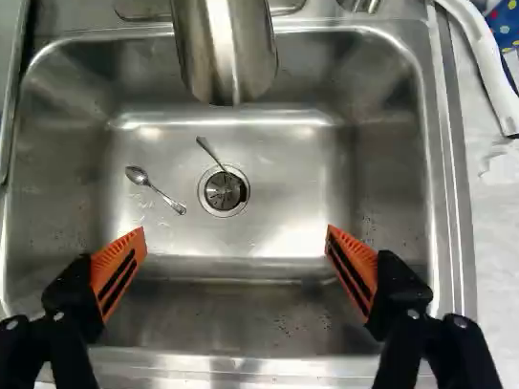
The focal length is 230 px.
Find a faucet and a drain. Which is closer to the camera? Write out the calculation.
Faucet: at (227, 55), depth ≈ 10.5 cm
Drain: at (223, 193), depth ≈ 50.8 cm
Depths: 10.5 < 50.8
Closer to the camera: faucet
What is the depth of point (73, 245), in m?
0.411
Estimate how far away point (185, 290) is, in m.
0.441
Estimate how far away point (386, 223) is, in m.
0.350
